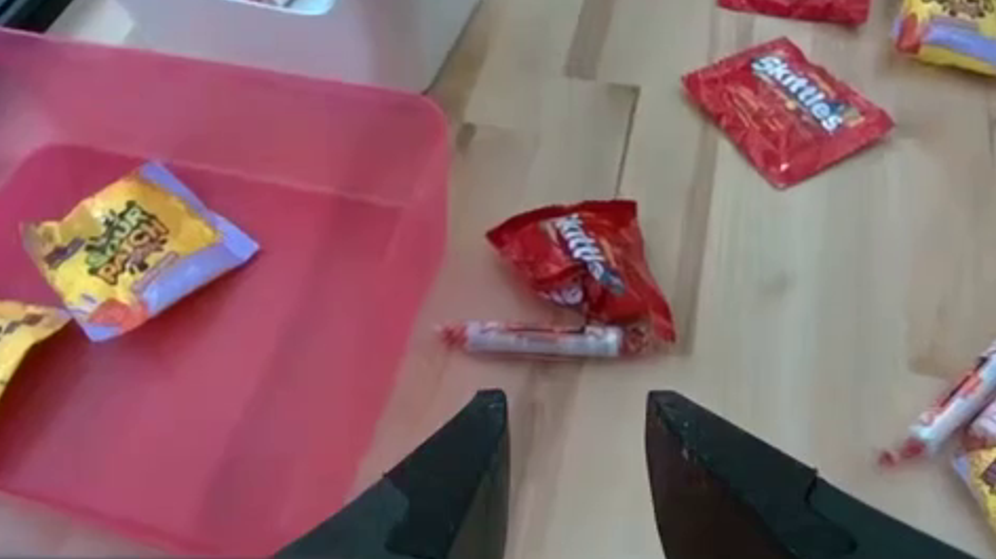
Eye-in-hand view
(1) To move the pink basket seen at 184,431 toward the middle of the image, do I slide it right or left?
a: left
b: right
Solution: b
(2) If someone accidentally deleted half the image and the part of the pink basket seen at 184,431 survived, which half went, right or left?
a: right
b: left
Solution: a
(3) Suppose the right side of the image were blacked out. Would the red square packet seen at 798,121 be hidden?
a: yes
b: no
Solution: a
